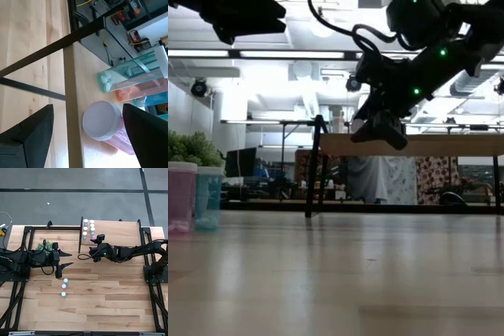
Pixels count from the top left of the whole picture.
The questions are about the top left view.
Aligning the fingers with the pink bottle at column 103, row 123, as seen in the wrist camera, takes a vertical move of 4 millimetres down.
